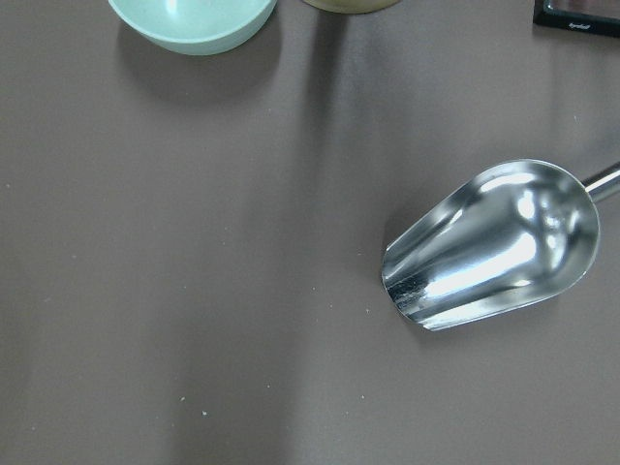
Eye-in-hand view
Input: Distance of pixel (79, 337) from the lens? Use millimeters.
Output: The camera is 343 millimeters from pixel (79, 337).
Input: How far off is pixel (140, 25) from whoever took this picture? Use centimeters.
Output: It's 33.0 centimeters away.
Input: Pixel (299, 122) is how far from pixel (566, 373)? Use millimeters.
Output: roughly 277 millimeters
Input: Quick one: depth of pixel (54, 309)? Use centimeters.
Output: Close to 34.6 centimeters.
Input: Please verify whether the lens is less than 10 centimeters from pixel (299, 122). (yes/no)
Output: no
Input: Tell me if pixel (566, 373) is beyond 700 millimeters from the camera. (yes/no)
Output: no
